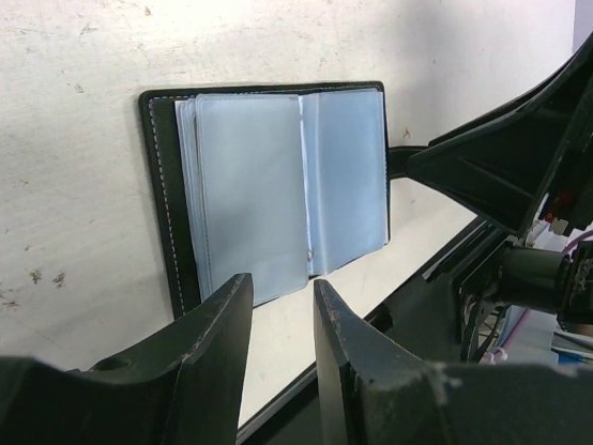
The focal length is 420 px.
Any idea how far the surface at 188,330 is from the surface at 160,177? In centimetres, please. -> 8.7 centimetres
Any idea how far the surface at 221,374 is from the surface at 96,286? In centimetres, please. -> 8.5 centimetres
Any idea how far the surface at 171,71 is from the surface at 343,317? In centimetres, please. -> 12.0 centimetres
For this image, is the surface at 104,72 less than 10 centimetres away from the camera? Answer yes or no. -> no
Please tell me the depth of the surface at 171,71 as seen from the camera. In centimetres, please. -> 16.6 centimetres
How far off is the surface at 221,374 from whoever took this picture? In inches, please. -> 3.6 inches
